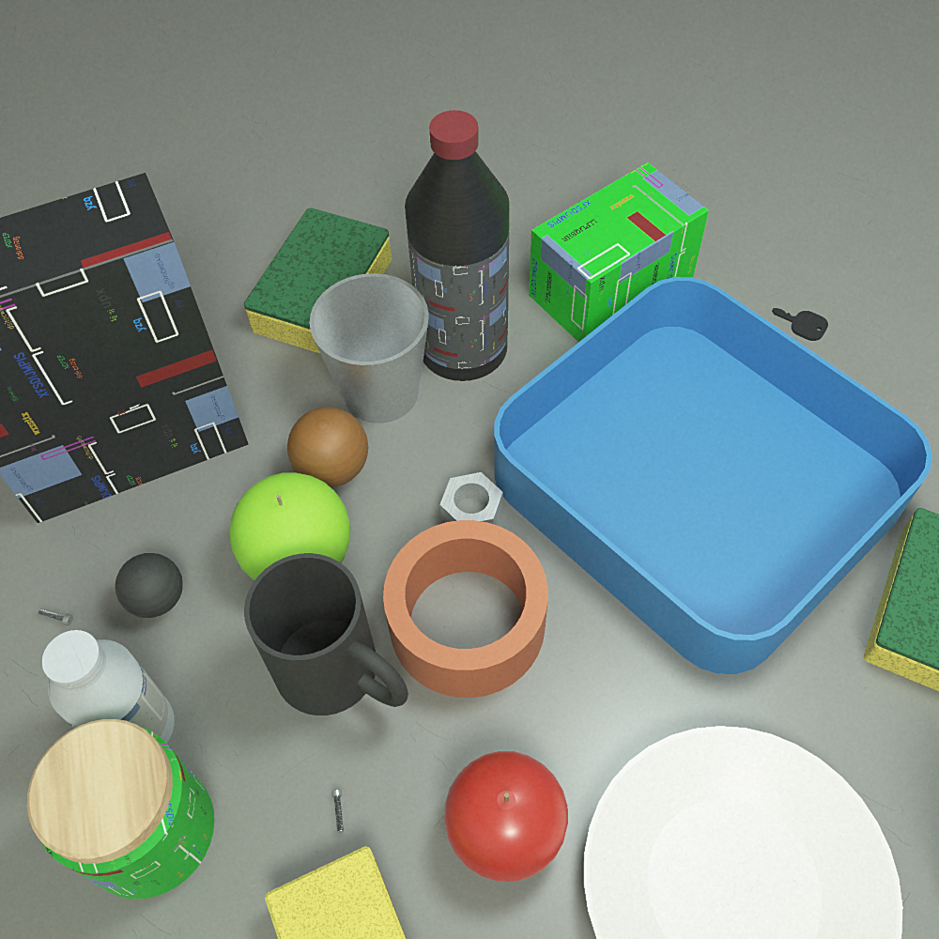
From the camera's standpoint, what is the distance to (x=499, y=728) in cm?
64.8

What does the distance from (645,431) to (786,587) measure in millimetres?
152

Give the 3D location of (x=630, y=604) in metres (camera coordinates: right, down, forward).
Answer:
(0.106, 0.089, 0.682)

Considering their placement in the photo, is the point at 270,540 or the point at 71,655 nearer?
the point at 71,655

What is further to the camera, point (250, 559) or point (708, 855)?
point (250, 559)

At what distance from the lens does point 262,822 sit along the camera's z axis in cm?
62.1

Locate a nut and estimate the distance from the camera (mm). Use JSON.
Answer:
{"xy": [469, 490], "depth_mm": 729}

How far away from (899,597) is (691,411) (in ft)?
0.66

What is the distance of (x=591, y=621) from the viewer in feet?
2.25

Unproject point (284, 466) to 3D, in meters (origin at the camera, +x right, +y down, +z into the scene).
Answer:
(-0.135, -0.002, 0.756)

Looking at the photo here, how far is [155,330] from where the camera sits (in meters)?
0.64

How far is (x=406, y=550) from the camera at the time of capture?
0.66 m

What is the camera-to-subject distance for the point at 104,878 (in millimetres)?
543

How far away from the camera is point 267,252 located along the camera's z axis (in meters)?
0.87

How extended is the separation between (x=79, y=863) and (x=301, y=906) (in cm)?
12.0

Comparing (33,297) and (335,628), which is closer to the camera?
(33,297)

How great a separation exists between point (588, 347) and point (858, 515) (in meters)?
0.22

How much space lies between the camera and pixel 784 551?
70.6cm
